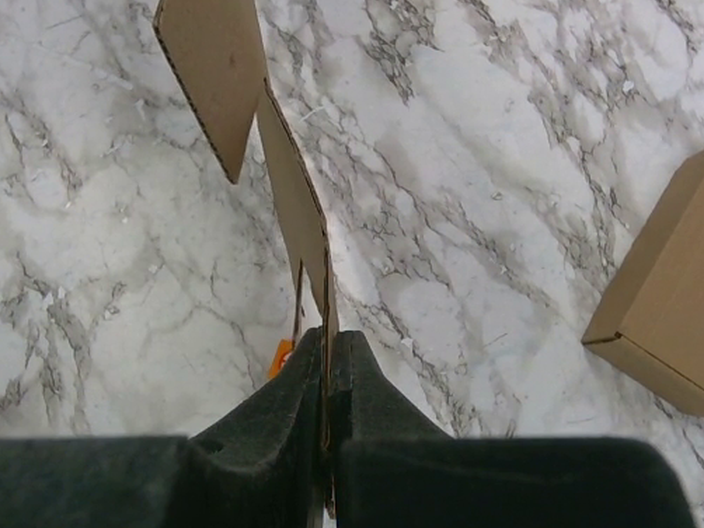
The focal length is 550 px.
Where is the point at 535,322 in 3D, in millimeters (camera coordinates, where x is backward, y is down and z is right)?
(-408, 44, 136)

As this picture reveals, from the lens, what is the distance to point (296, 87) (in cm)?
44.2

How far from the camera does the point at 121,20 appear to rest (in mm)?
450

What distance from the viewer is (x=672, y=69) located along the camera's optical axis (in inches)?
18.04

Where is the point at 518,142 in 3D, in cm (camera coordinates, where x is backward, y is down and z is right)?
(-43.9, -9.7, 13.2)

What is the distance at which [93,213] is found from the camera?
1.362ft

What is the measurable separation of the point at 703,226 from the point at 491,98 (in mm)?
183

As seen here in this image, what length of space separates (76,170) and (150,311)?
126 mm

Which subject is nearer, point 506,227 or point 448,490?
point 448,490

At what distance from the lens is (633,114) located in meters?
0.45

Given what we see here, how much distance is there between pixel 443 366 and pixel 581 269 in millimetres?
130

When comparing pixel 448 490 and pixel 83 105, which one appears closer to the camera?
pixel 448 490

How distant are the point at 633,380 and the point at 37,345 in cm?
43.3

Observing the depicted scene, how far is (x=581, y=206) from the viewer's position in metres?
0.43

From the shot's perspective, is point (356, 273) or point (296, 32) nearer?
point (356, 273)

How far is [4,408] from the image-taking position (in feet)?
1.26

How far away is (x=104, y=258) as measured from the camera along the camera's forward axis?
1.339 feet
